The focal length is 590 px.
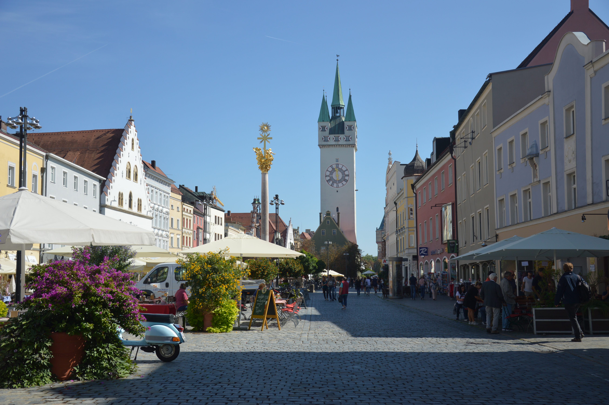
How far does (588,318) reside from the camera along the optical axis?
50.0ft

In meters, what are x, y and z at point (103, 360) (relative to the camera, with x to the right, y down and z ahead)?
(-2.91, 2.28, 8.59)

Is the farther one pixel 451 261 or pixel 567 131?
pixel 451 261

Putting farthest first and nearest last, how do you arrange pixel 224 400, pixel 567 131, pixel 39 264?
pixel 567 131 → pixel 39 264 → pixel 224 400

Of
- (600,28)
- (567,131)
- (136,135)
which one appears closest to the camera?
(567,131)

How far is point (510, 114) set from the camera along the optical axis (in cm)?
3061

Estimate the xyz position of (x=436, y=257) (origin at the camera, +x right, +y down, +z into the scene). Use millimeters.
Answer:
(10801, 4490, 48719)

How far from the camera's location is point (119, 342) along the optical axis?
878 cm

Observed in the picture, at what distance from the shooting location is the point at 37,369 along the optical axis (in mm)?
8117

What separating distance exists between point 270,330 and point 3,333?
9.75 metres

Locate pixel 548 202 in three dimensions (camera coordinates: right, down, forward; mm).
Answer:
(9937, -8, 24203)

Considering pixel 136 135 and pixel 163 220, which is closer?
pixel 136 135

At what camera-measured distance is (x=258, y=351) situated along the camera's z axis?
39.7ft

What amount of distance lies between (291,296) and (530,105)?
516 inches

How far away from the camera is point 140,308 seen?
898 cm

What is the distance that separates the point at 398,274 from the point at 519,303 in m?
27.1

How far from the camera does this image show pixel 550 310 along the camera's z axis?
15.4 meters

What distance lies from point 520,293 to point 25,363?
17735 millimetres

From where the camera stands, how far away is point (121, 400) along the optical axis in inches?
284

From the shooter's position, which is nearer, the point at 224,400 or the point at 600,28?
the point at 224,400

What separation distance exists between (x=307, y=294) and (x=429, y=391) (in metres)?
32.4

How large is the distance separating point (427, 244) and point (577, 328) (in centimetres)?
3946

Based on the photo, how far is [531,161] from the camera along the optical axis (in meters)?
25.2
